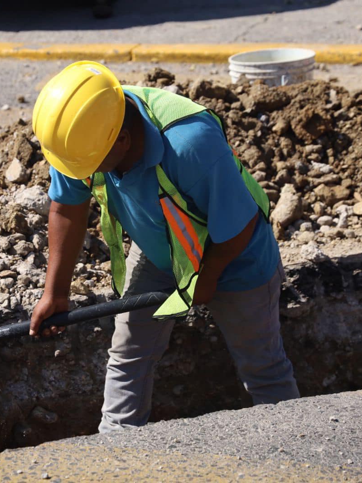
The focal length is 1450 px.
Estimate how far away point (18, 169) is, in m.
8.227
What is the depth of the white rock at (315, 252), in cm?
771.1
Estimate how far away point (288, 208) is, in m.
8.195
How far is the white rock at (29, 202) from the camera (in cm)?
778.5
